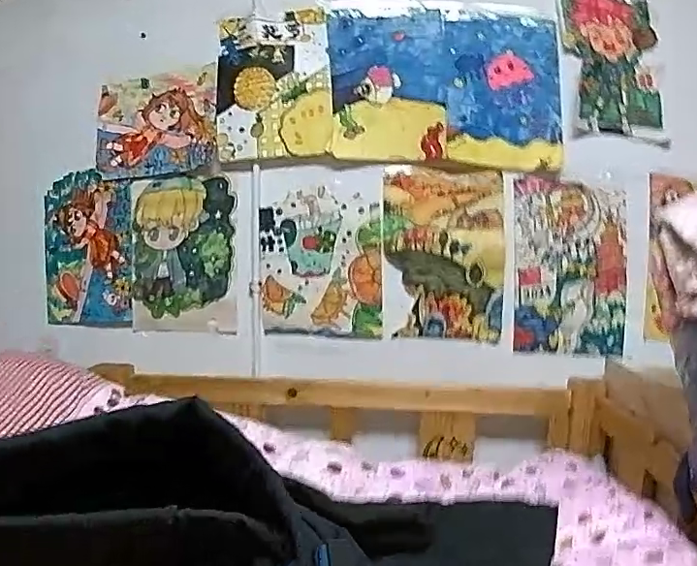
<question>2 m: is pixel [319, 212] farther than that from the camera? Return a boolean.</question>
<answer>false</answer>
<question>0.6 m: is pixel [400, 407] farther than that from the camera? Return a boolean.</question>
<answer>true</answer>
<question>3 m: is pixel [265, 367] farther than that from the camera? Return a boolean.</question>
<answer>false</answer>
